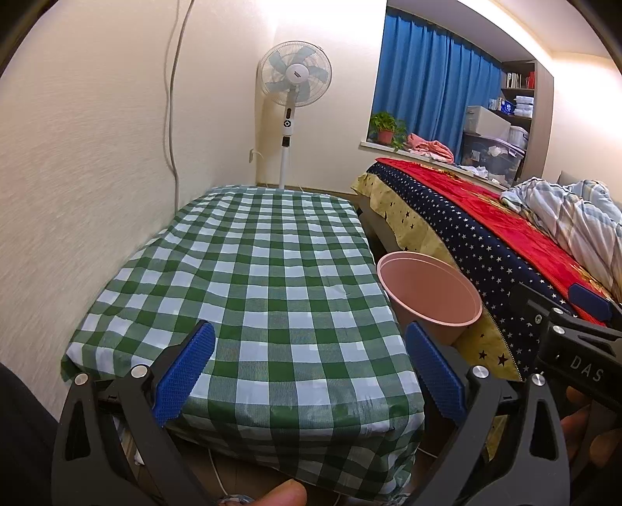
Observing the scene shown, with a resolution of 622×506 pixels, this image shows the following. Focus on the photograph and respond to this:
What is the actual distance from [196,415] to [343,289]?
0.914ft

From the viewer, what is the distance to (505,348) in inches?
12.34

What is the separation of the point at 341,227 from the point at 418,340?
1.623 ft

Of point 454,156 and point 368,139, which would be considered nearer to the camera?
point 368,139

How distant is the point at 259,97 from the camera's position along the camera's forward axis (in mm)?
1256

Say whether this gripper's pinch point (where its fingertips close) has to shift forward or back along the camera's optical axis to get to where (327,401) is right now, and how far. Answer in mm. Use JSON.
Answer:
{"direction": "forward", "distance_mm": 79}

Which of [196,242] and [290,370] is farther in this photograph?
[196,242]

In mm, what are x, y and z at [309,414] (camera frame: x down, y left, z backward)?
(155, 2, -195)

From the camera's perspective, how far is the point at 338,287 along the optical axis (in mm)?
382

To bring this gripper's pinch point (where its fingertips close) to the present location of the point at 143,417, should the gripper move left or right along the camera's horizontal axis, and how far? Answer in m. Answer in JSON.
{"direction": "left", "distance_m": 0.048}

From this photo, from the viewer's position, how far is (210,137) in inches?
26.36

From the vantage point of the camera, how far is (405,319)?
377 millimetres

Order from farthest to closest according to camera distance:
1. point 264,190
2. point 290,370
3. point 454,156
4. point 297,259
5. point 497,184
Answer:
point 454,156, point 497,184, point 264,190, point 297,259, point 290,370

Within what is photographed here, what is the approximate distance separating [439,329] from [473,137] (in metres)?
2.609

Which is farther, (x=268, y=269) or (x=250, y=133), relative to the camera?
(x=250, y=133)

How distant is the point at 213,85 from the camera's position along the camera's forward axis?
1.849ft

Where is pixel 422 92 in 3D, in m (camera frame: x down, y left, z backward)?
(-1.704, -1.176, -1.892)

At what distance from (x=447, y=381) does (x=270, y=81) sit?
4.900 ft

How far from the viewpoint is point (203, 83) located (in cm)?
49.1

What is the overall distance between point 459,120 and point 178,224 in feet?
9.340

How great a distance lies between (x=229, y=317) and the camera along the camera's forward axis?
0.295m

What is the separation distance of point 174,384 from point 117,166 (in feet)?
1.255

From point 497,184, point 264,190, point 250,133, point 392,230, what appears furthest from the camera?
point 497,184

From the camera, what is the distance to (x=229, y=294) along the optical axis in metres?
0.336

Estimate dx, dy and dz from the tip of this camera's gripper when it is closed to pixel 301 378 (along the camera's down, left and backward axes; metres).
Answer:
(0.098, 0.010, -0.101)

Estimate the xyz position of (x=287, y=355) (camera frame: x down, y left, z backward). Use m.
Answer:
(0.116, 0.027, -0.258)

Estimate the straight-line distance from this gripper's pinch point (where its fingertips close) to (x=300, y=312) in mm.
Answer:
202
